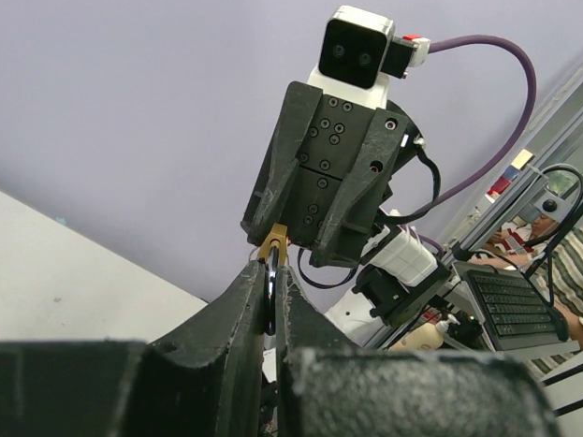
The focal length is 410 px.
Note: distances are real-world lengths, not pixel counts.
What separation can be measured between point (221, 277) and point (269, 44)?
50.2cm

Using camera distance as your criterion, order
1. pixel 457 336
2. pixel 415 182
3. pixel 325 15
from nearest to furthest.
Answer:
pixel 325 15 < pixel 415 182 < pixel 457 336

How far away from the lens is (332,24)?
0.845ft

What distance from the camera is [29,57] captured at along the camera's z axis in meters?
0.76

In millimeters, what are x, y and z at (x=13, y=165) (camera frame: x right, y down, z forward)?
(-594, -114, 850)

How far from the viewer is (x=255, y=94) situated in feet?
2.47

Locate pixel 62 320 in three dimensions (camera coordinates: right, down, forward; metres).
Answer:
(-0.387, 0.172, 0.669)

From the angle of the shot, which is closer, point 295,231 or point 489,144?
point 295,231

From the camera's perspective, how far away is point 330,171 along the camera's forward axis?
26.0 cm

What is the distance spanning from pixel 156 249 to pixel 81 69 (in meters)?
0.39

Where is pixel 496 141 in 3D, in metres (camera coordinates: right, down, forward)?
(0.401, -0.150, 0.798)

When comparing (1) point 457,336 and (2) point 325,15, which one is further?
(1) point 457,336

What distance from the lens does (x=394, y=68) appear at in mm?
274

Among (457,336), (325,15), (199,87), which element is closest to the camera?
(325,15)

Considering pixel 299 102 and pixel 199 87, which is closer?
pixel 299 102

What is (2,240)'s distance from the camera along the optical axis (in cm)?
72.8

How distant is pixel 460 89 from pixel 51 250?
83.9cm

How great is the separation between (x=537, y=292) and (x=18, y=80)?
1171 millimetres

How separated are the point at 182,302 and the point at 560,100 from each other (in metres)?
0.84

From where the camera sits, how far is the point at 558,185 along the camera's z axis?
71.2cm

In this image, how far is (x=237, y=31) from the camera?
71.3cm

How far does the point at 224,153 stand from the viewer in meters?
0.80

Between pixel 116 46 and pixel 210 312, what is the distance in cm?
78.4
